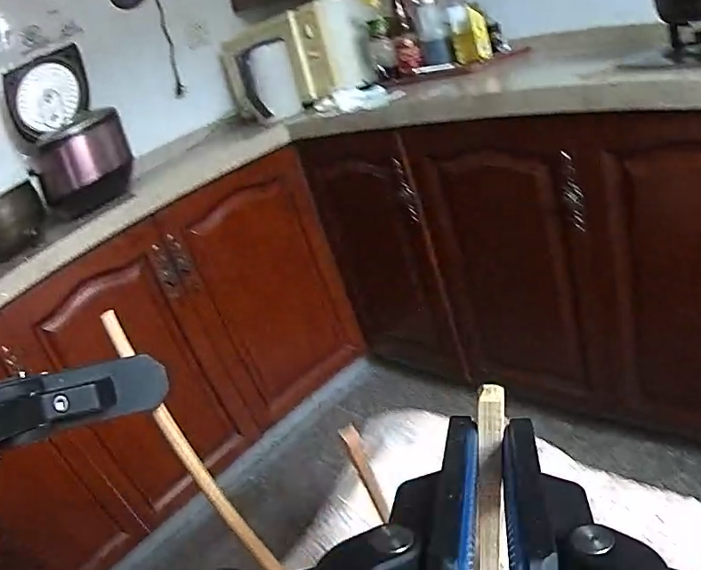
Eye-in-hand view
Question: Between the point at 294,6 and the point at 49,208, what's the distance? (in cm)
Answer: 114 centimetres

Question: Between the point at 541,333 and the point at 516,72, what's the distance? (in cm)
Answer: 57 centimetres

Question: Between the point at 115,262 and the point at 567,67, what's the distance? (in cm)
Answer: 104 centimetres

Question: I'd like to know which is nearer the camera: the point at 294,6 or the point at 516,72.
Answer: the point at 516,72

